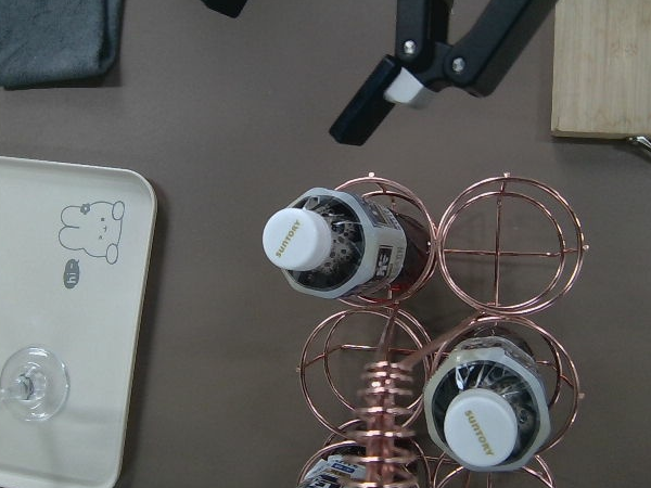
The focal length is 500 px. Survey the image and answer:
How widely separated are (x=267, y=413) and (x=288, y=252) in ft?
0.855

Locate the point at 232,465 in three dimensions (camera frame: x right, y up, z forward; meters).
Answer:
(-0.083, -0.199, 0.451)

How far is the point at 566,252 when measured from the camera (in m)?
0.424

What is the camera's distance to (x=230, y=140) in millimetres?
472

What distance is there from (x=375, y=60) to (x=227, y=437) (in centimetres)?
36.7

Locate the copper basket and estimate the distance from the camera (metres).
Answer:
(509,247), 0.435 metres

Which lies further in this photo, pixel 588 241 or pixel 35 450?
pixel 35 450

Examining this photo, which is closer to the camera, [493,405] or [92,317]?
[493,405]

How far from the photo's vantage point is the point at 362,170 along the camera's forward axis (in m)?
0.455

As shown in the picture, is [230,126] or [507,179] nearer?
[507,179]

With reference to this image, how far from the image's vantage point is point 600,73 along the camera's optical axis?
16.75 inches

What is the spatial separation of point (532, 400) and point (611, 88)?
0.305 metres

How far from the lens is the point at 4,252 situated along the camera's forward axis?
0.490 m

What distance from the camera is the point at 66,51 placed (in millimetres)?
485

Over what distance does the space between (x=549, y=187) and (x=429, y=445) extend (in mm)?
246

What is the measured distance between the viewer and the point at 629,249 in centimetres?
42.2

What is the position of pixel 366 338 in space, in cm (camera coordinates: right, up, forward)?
(3.6, -8.4, 44.4)

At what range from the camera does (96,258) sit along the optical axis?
0.478 metres
